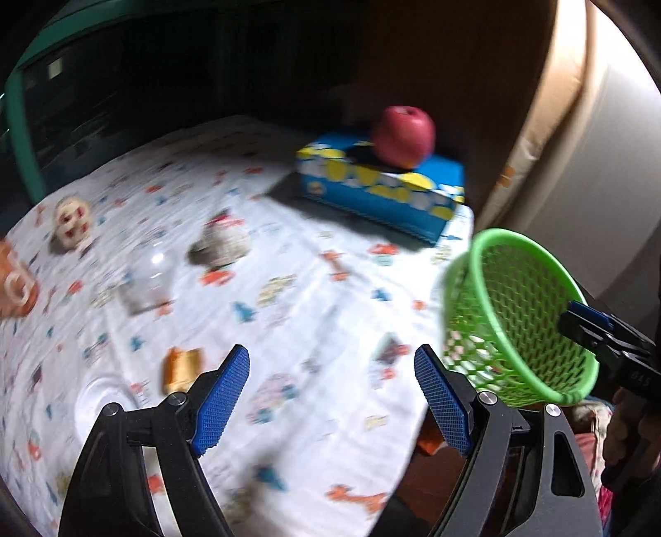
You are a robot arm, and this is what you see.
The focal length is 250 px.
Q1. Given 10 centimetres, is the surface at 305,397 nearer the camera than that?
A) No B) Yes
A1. A) No

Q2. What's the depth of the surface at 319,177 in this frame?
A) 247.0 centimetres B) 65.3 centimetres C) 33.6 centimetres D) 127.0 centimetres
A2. C) 33.6 centimetres

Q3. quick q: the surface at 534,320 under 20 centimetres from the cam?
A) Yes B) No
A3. B) No

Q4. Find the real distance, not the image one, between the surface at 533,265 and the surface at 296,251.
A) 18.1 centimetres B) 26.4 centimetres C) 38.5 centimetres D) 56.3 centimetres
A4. C) 38.5 centimetres

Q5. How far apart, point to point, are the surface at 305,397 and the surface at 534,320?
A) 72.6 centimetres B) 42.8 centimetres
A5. B) 42.8 centimetres

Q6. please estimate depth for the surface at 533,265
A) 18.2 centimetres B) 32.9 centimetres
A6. B) 32.9 centimetres

